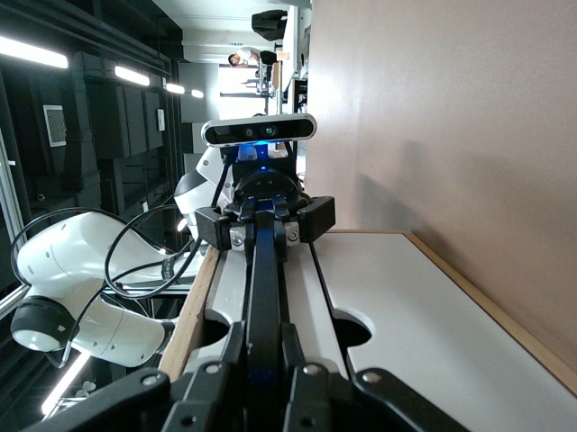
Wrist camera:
Judging from the image, how far is the panel at <297, 288> from the bar at <263, 288>?
2.4 in.

Which one is less deep in the scene, the bar at <263, 288> or the panel at <297, 288>?
The bar.

For the spot at <281, 253> and the spot at <546, 205>, whose distance to the camera is larger?
The spot at <281, 253>.

depth check: the spot at <18, 333> beyond the spot at <463, 260>?
Yes.

Is the spot at <453, 49> further away from the camera than the spot at <550, 199>?
Yes.

Where along the depth axis is the spot at <356, 348>, counting from the camera?
6.9 in.

Determine the distance from the spot at <463, 260> to the spot at <453, 49>.
6.9 in.

